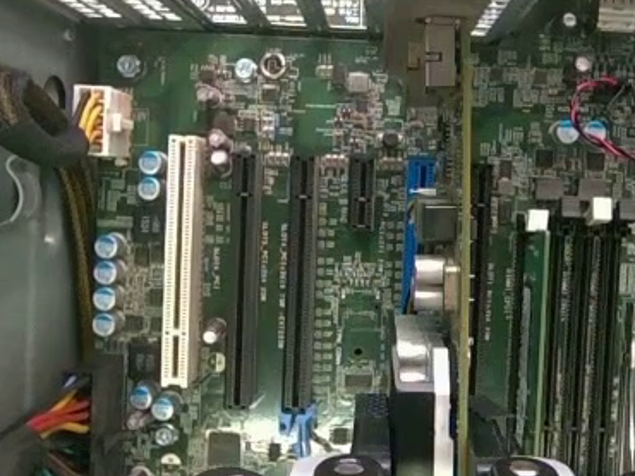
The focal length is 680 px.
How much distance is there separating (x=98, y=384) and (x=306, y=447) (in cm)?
7.4

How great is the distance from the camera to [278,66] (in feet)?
0.79

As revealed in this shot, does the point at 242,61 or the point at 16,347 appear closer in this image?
the point at 16,347

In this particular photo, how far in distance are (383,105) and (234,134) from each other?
54 millimetres

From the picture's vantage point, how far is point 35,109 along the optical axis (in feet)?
0.67

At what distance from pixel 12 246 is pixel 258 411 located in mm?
99

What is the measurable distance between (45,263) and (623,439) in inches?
8.26

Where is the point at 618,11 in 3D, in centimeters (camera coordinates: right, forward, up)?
(10.1, 21.3, 7.6)

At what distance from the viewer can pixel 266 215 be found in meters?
0.24

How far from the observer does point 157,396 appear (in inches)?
9.83

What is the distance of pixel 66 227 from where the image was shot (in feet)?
0.81

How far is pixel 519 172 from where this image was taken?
0.24 m

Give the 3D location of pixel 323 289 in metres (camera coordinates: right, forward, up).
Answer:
(0.003, 0.245, -0.018)

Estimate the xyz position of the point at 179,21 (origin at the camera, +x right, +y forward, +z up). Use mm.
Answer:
(-47, 233, 74)

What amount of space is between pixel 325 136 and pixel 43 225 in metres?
0.10

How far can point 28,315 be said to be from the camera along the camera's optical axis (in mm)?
225

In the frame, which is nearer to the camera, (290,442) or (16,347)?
(16,347)

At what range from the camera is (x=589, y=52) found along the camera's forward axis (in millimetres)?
228

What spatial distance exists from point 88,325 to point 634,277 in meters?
0.20

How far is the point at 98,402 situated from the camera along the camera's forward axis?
0.766ft

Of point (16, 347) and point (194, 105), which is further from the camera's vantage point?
point (194, 105)
